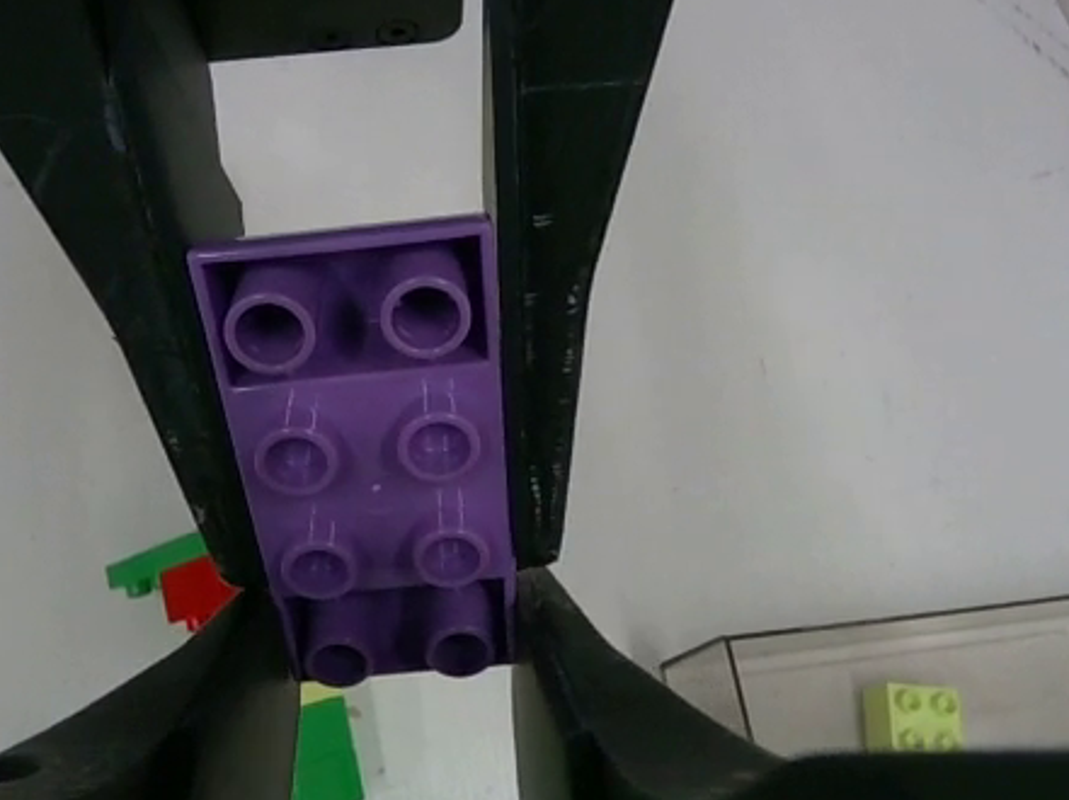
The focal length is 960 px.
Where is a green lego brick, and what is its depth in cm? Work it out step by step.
Pixel: (910, 716)
Endpoints: (864, 717), (961, 717)
Size in pixels = 961 - 864 = 97 px
Actual size ≈ 3.7 cm
Distance = focal length × actual size / size in pixels = 960 × 3.7 / 97 = 36.6 cm
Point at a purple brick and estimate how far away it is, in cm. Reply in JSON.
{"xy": [350, 335], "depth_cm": 10.9}
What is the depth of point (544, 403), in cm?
11.2
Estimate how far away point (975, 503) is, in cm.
45.2
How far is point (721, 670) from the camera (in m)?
0.398
